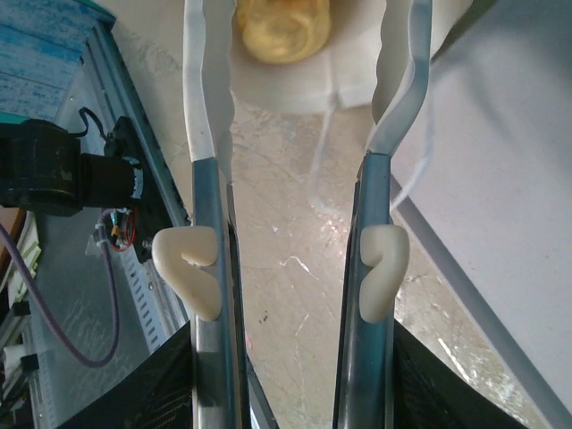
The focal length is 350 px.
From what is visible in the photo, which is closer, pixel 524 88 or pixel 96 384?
pixel 524 88

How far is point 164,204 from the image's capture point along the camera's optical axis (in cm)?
39.4

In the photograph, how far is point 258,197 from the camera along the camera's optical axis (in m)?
0.308

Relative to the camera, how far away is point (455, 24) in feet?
0.686

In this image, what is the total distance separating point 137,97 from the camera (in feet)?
1.532

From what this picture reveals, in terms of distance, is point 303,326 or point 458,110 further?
point 303,326

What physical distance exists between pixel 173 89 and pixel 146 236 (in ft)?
0.572

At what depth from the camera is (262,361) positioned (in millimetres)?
296

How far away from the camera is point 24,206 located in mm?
337

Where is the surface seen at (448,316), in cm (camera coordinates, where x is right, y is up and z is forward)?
(9.5, -6.1, 20.4)

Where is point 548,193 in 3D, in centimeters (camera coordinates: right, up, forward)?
(13.3, 1.0, 17.5)

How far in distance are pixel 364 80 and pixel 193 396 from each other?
23.2 cm

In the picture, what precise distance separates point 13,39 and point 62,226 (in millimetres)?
299

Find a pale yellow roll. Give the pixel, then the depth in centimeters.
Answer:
(281, 27), 22.4 centimeters

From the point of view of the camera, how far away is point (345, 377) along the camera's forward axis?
0.069 meters

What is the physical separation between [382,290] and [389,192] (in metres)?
0.024

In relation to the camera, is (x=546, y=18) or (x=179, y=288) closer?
(x=179, y=288)

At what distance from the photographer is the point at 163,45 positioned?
42.7 centimetres
